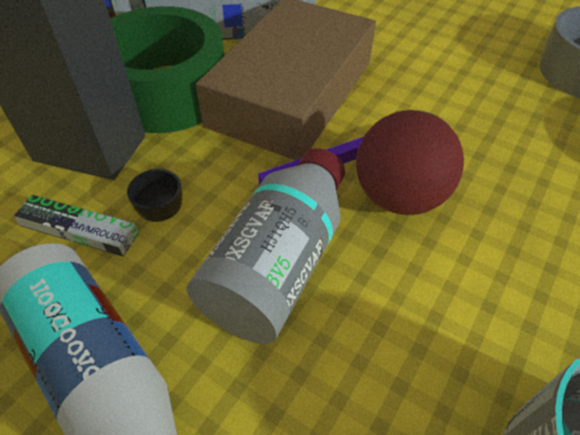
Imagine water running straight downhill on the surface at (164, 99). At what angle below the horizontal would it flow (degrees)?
90°
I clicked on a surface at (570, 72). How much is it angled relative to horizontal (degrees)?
86°
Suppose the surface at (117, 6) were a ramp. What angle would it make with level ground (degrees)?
90°
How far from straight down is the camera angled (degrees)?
38°
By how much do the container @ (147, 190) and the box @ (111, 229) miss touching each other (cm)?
1 cm
